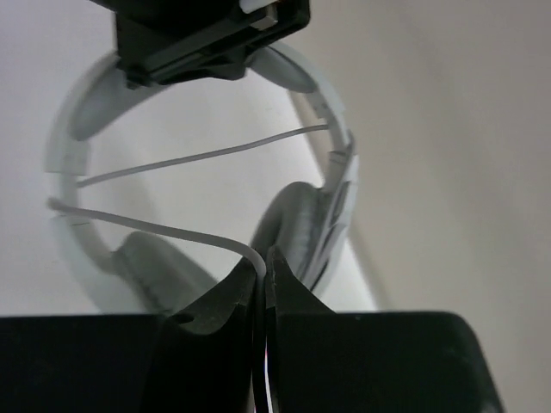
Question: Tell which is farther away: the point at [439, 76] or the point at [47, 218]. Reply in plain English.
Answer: From the camera's viewpoint, the farther of the point at [439, 76] and the point at [47, 218] is the point at [439, 76].

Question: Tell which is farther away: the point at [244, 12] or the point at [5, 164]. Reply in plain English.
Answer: From the camera's viewpoint, the farther of the point at [244, 12] and the point at [5, 164] is the point at [5, 164].

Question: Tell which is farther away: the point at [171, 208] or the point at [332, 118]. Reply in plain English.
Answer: From the camera's viewpoint, the farther of the point at [171, 208] and the point at [332, 118] is the point at [171, 208].

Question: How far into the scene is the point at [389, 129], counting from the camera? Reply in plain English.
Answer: The range from the camera to the point at [389, 129] is 21.8 inches.

